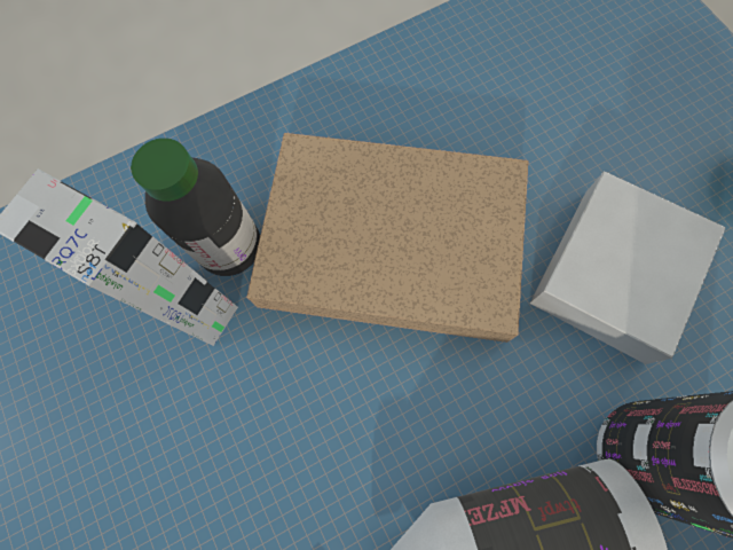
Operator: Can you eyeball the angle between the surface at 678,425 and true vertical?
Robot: 0 degrees
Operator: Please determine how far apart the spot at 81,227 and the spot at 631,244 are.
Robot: 31.3 cm
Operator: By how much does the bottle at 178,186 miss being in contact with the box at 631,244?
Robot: 19.7 cm
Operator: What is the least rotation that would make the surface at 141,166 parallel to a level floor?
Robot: 0 degrees
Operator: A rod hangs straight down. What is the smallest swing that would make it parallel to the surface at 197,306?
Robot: 0 degrees
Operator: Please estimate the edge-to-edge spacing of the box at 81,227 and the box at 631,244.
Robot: 20.5 cm
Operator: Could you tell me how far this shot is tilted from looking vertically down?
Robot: 17 degrees
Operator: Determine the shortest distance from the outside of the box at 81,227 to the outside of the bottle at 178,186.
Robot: 1.2 cm
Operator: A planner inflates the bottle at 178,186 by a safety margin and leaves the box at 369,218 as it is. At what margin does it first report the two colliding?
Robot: 0.7 cm
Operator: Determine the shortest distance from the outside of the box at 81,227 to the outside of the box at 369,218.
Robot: 1.4 cm
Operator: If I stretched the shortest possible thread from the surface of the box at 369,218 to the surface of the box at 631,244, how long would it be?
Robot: 1.4 cm
